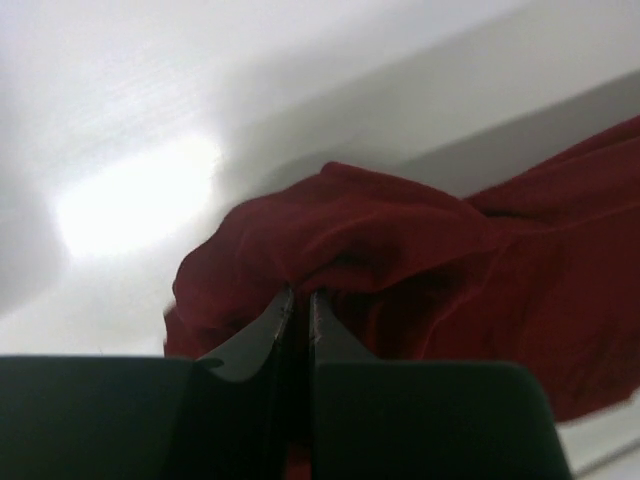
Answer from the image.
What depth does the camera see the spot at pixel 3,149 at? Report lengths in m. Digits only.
0.23
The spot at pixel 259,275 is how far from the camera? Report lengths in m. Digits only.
0.15
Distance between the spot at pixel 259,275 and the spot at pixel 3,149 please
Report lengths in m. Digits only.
0.19
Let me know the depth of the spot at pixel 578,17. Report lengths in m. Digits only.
0.26
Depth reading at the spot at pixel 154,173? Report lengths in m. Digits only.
0.24
